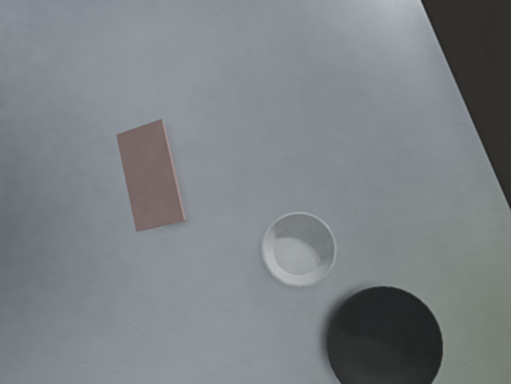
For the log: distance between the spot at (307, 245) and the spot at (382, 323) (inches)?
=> about 5.8 inches
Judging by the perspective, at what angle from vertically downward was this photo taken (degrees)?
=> about 9°
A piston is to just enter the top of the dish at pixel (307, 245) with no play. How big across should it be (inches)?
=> about 3.8 inches
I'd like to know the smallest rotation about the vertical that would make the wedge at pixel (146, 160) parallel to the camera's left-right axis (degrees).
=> about 77°
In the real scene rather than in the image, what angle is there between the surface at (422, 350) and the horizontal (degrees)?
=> about 40°
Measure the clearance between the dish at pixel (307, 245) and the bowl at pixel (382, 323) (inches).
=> about 1.7 inches
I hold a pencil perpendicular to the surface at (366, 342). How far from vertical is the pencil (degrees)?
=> about 0°
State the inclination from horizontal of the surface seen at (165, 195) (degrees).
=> about 19°
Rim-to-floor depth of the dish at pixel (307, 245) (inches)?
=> about 0.7 inches
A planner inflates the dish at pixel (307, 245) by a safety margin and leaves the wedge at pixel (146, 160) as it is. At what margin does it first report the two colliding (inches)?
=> about 4.4 inches
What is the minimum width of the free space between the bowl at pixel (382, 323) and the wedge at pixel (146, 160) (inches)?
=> about 9.4 inches
